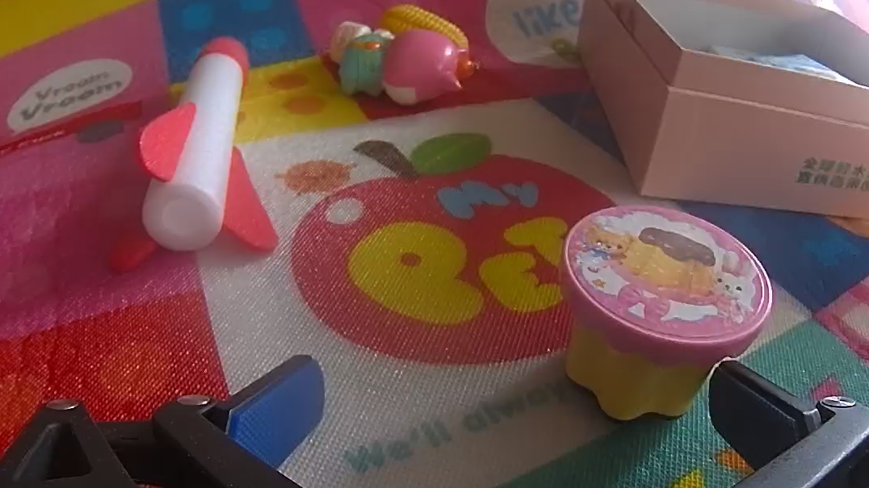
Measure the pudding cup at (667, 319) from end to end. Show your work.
Actual size ≈ 5.8 cm
Edges: (662, 207), (673, 416)
Size in the image = √((673 − 662)² + (416 − 207)²) = 209 px
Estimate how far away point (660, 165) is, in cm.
24.9
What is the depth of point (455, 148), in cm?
27.5
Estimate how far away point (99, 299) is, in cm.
16.5
